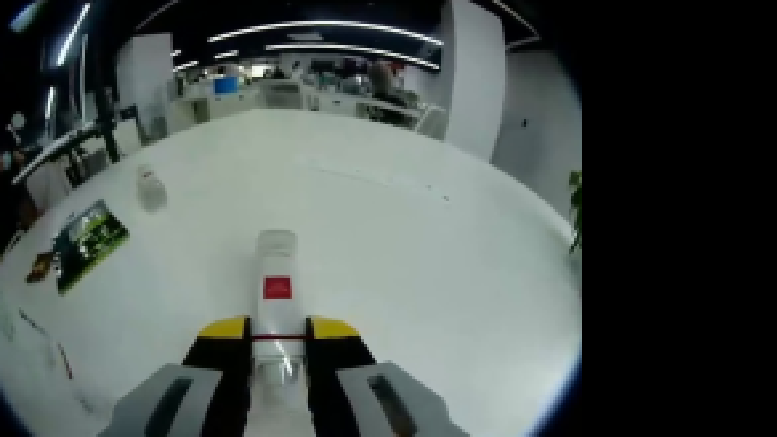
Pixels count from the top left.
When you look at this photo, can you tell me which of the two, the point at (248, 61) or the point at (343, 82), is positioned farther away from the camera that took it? The point at (248, 61).
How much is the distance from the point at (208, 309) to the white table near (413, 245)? Roughly 19.6 cm.
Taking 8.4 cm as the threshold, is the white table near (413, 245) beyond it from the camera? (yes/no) Yes.
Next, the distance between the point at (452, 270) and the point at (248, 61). Roughly 572.5 cm.
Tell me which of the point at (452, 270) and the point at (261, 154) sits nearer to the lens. The point at (452, 270).
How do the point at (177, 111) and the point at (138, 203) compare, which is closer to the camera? The point at (138, 203).
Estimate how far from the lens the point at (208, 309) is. Roughly 13.0 cm.
